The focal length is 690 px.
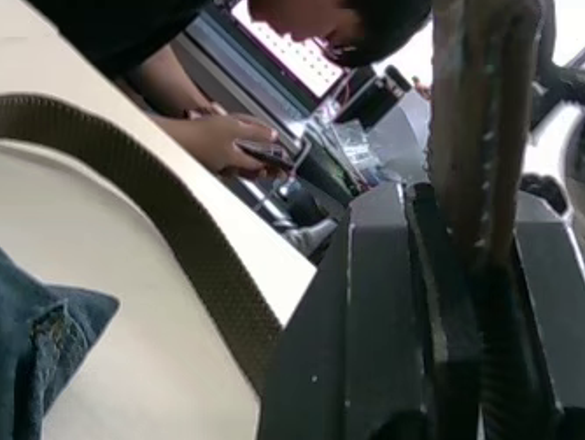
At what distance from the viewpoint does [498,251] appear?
2.54 inches

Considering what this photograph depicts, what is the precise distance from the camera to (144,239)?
39.5cm

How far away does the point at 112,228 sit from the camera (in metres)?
0.379

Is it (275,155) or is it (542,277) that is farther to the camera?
(275,155)

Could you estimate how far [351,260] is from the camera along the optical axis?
7.0cm

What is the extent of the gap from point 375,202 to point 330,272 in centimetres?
1.3

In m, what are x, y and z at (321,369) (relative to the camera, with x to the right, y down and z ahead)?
(0.003, 0.013, 0.063)

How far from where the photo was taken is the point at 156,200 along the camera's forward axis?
16.00 inches

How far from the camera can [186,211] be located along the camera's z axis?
405mm

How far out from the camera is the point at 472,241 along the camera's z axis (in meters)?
0.065

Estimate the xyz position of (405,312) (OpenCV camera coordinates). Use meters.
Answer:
(0.011, 0.009, 0.064)

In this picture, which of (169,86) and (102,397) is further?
(169,86)

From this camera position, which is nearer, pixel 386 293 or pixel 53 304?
pixel 386 293

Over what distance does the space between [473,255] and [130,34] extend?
0.921 meters

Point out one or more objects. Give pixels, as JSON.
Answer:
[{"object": "belt", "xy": [477, 83]}]

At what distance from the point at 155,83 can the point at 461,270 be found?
991mm

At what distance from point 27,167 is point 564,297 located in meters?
0.338

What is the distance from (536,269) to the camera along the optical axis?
6.5 centimetres
